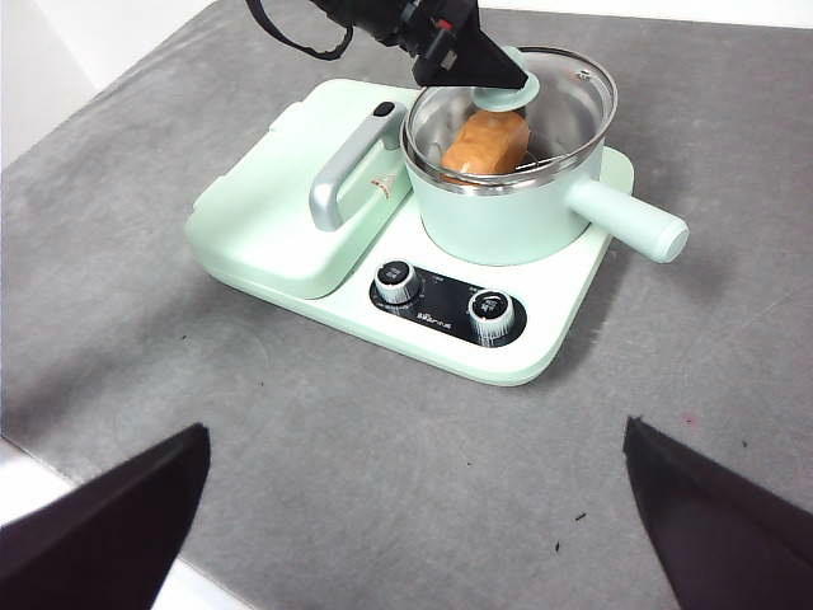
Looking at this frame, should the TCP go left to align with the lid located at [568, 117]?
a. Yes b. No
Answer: b
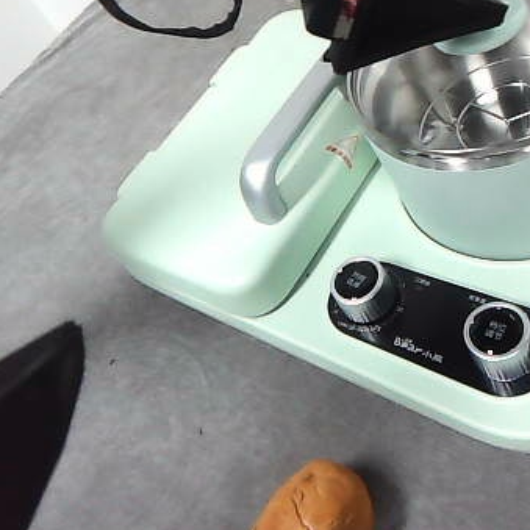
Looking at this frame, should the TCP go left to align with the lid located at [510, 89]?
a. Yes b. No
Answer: b
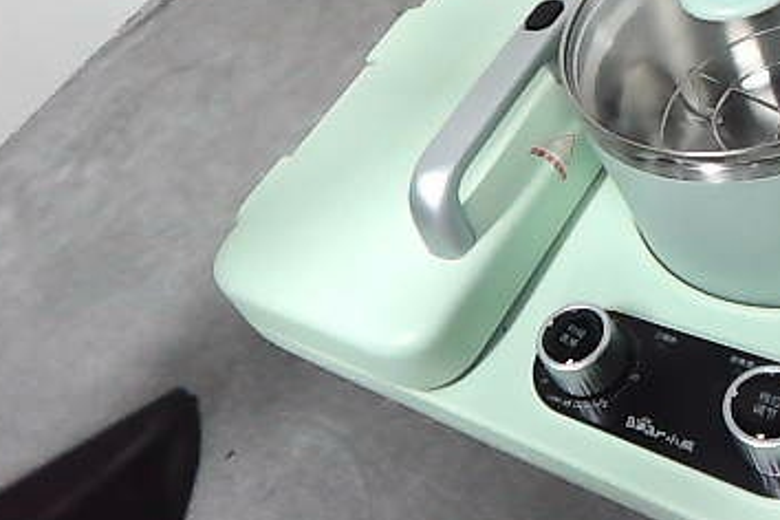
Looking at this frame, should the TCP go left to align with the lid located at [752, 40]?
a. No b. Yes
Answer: a
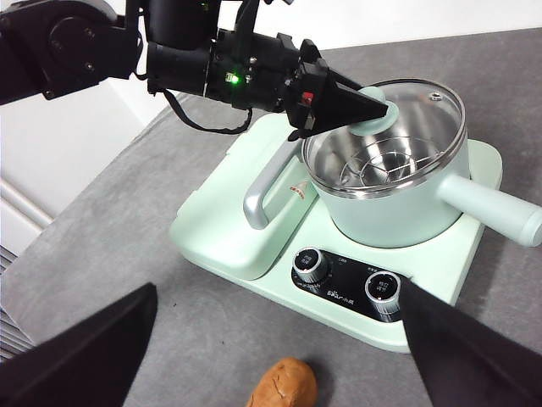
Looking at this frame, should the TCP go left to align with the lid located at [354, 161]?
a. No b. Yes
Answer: a
